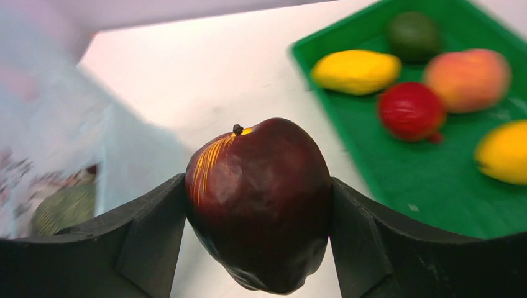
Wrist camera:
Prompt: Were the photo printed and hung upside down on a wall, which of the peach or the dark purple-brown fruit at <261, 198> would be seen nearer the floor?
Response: The peach.

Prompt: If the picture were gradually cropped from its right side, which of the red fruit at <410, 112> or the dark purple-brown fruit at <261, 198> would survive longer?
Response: The dark purple-brown fruit.

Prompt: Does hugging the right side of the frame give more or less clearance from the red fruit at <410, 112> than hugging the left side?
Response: Less.

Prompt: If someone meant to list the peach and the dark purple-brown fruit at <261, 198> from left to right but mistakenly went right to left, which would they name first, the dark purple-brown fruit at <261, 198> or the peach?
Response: The peach.

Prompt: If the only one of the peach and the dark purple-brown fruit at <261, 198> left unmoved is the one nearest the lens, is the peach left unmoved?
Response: No.

